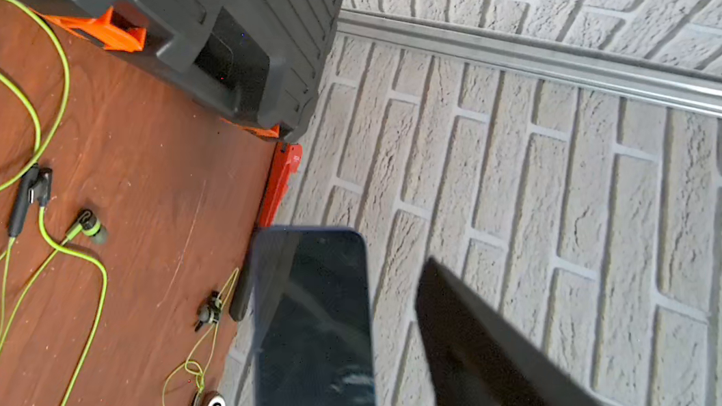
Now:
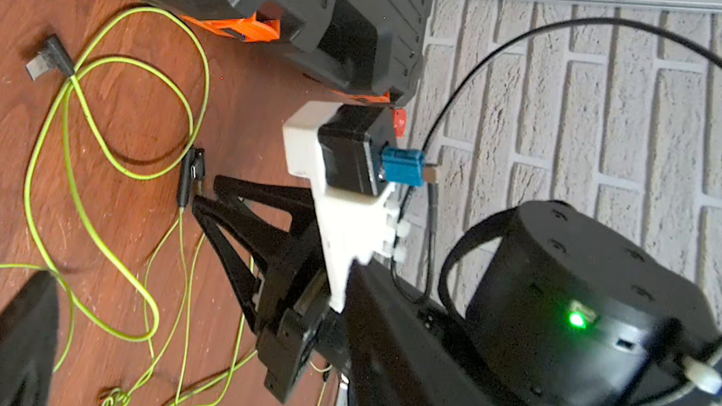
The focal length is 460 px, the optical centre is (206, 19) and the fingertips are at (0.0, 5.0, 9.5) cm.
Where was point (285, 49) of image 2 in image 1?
[154, 64]
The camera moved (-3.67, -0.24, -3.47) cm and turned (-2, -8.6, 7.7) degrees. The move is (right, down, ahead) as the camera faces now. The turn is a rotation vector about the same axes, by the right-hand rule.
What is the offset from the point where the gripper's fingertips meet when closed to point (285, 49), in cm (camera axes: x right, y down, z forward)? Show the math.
In image 1: (154, 64)
Lens distortion: small
With the camera's turn undone = (154, 64) rotated by (2, 8.6, -7.7) degrees = (228, 50)
Disparity in x = 228 − 285 = -57 px
Pixels from centre = 228 − 206 = 22 px
Depth = (focal length × move right − pixels from centre × move ahead) / disparity = (460 × (-3.67) − 22 × (-3.47)) / (-57) = (-1688.2 − (-76.34)) / (-57) = -1611.86 / (-57) = 28.3 cm
Right of the camera = (x − centre x) × depth / focal length = (285 − 206) × 28.3 / 460 = 4.9 cm
Down from the camera = (y − centre y) × depth / focal length = (49 − 19) × 28.3 / 460 = 1.8 cm
From the fingertips = (right, down, depth) − fingertips = (4.9, 1.8, 28.3) − (0.0, 5.0, 9.5) = (4.9, -3.2, 18.8) cm
If I closed now, would that point be between the fingertips? no
